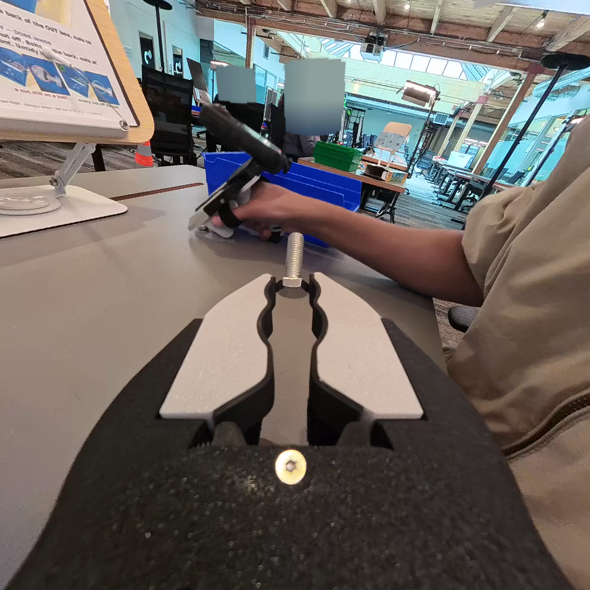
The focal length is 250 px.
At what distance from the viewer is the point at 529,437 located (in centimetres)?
22.7

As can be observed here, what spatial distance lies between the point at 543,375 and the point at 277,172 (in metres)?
0.384

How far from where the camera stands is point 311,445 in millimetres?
177

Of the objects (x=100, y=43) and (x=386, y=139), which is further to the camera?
(x=386, y=139)

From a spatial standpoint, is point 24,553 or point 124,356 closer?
point 24,553

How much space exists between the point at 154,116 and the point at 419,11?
599.8 cm

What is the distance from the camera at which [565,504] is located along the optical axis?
0.586ft

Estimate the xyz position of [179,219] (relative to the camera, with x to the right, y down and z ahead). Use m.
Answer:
(-0.209, -0.137, 0.449)

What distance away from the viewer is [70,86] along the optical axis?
12.24 inches

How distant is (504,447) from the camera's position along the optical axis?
0.801 ft

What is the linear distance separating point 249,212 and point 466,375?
0.372 m

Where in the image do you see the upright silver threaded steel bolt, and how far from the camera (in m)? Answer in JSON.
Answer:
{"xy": [294, 259], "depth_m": 0.139}

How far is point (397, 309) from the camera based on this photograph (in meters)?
0.347

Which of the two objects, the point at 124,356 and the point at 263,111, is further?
the point at 263,111

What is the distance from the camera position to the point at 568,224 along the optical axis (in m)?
0.223

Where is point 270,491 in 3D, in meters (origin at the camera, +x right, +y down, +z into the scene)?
(-0.005, 0.036, 0.046)

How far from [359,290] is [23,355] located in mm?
356

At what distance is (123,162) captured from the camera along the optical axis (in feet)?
10.955
